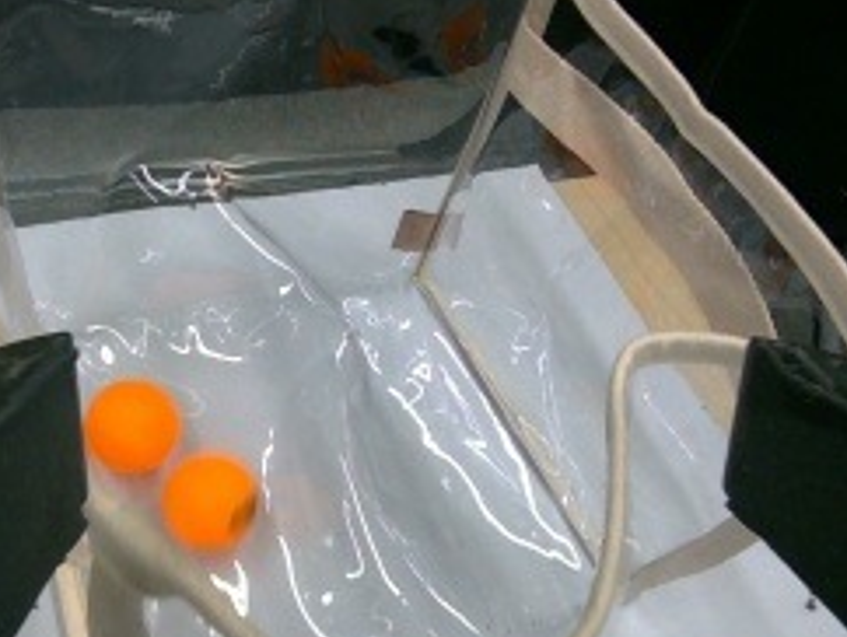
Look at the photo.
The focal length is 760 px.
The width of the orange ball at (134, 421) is 4 centimeters.
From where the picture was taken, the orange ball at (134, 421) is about 32 centimeters away.
